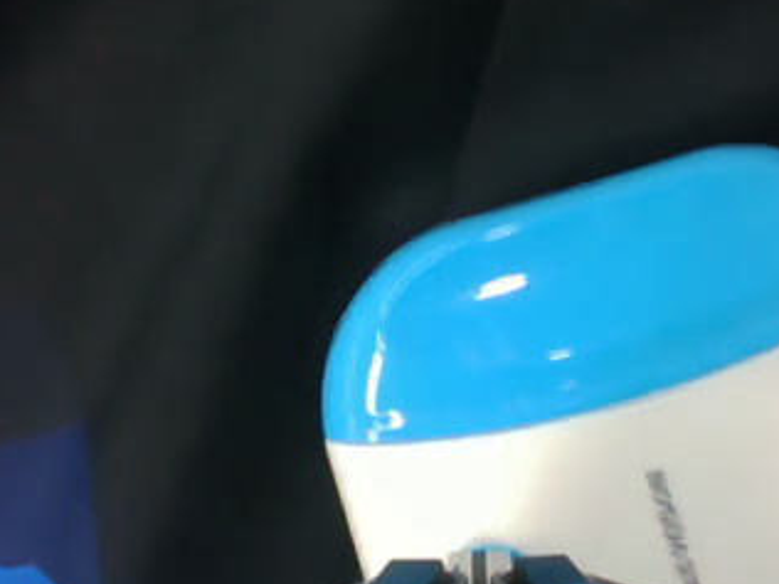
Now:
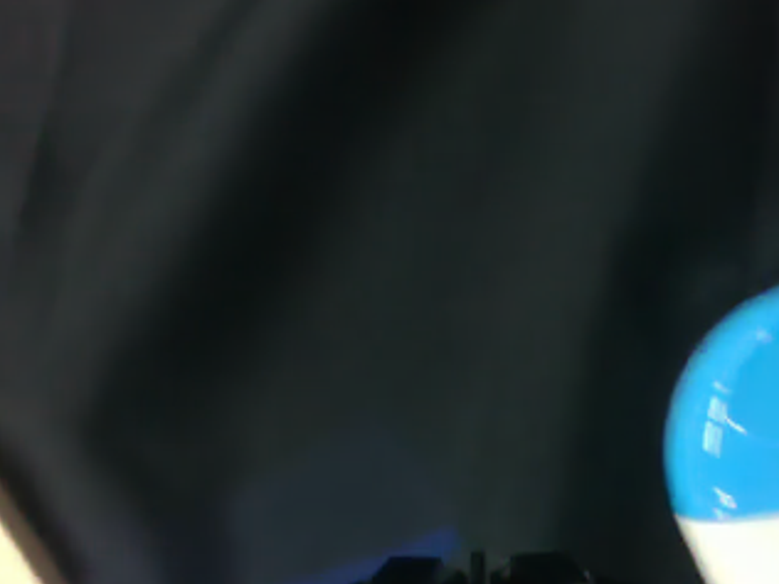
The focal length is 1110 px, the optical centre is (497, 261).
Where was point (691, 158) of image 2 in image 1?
[403, 74]
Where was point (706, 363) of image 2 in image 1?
[380, 281]
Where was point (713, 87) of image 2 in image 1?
[436, 5]
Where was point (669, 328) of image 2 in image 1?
[354, 244]
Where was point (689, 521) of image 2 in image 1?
[336, 442]
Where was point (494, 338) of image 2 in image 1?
[166, 228]
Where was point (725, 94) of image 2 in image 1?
[448, 15]
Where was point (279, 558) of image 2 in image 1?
out of view
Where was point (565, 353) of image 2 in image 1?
[240, 254]
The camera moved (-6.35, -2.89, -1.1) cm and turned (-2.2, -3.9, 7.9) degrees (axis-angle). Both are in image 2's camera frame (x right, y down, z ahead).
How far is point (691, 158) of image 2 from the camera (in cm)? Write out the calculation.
Match in image 1: (403, 74)
Lens distortion: small
Without the rotation = (403, 74) rotated by (2.2, 3.9, -7.9) degrees = (450, 40)
Disparity in x = 450 - 691 = -241 px
Pixels from centre = 450 - 497 = -47 px
Depth = (focal length · move right - pixels from centre · move ahead) / disparity = (1110 · (-6.35) - (-47) · (-1.1)) / (-241) = (-7048.5 - 51.7) / (-241) = -7100.2 / (-241) = 29.5 cm
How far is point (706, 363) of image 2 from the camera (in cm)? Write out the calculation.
Match in image 1: (380, 281)
Lens distortion: small
Without the rotation = (380, 281) rotated by (2.2, 3.9, -7.9) degrees = (457, 249)
Disparity in x = 457 - 706 = -249 px
Pixels from centre = 457 - 497 = -40 px
Depth = (focal length · move right - pixels from centre · move ahead) / disparity = (1110 · (-6.35) - (-40) · (-1.1)) / (-249) = (-7048.5 - 44) / (-249) = -7092.5 / (-249) = 28.5 cm
